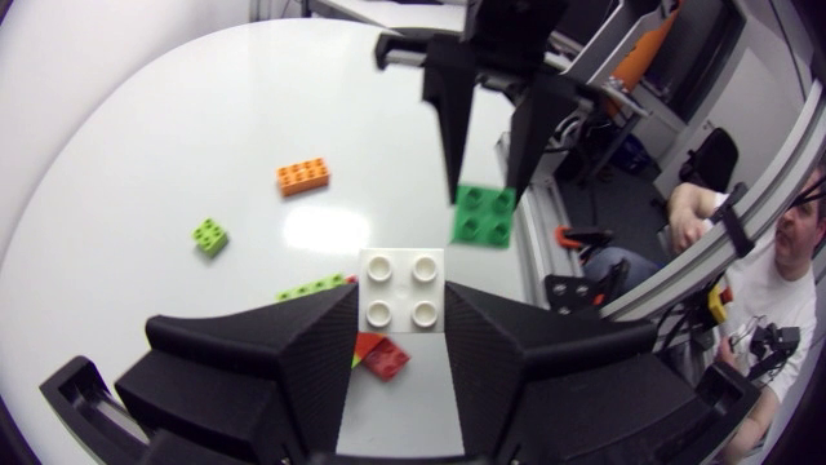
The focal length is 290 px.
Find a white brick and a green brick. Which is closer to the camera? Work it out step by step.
White brick: at (402, 289), depth ≈ 10.0 cm
Green brick: at (484, 215), depth ≈ 14.5 cm
Compare the depths: 10.0 < 14.5
Closer: white brick
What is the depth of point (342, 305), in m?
0.081
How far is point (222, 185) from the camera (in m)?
0.328
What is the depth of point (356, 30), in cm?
73.4
